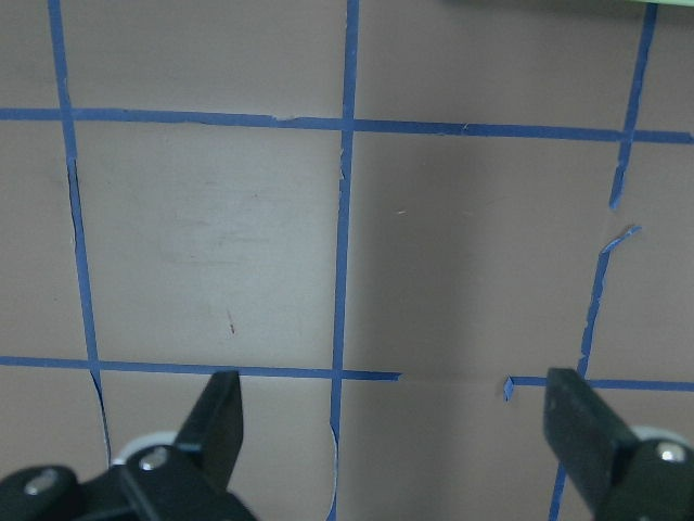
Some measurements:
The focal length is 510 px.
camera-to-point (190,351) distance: 0.49 meters.
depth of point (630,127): 0.43 meters.
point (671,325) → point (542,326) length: 0.12 meters.
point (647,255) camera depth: 0.46 meters.
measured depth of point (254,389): 0.50 meters.
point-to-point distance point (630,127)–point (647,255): 0.12 meters.
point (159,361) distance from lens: 0.49 meters.
